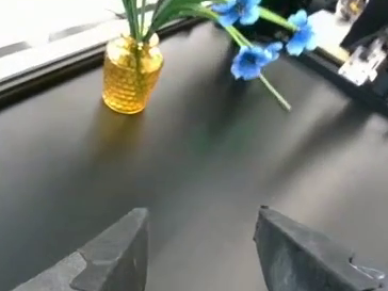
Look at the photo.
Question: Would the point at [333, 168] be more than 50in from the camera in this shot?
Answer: No.

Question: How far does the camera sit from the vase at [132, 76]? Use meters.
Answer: 0.418m.

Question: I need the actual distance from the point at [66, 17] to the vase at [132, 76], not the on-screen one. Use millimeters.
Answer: 1986mm.

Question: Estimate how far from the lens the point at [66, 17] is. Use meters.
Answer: 2.129m.

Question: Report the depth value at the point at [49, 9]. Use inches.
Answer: 84.2in.

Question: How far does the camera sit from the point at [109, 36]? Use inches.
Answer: 21.8in.

